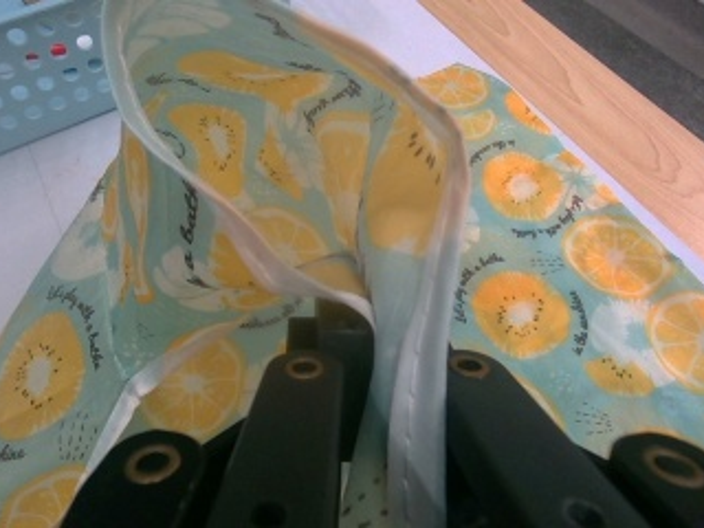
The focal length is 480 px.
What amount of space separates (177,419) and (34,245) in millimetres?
136

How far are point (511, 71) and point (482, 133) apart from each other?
101 mm

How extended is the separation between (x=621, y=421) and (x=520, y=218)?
11.4 cm

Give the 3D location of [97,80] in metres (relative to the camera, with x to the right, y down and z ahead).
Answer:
(-0.153, -0.111, 0.276)

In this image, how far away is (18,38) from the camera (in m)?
0.230

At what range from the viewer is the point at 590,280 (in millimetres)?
265

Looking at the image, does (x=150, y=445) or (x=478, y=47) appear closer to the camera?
(x=150, y=445)

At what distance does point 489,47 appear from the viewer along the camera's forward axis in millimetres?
383

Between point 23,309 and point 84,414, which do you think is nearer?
point 84,414

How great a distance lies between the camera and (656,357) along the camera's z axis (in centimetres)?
24.6

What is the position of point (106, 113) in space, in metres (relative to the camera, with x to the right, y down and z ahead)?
(-0.160, -0.099, 0.299)

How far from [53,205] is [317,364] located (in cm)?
26.0

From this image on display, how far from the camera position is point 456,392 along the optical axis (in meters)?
0.071

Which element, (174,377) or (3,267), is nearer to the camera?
(174,377)

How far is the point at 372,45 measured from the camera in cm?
34.7

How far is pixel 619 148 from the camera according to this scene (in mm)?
343

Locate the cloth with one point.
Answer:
(289, 166)

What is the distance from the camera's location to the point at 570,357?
0.801 ft
